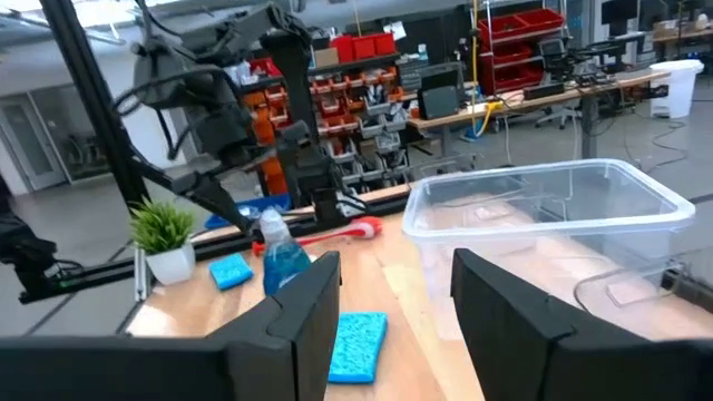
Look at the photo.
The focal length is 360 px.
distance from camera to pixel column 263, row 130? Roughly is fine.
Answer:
248 cm
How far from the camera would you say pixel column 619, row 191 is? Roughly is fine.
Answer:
42 cm
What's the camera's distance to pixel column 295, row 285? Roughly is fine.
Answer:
8 cm
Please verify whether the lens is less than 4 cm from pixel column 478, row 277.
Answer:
no
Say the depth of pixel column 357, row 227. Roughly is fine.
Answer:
71 cm
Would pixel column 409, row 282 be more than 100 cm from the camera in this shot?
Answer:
no
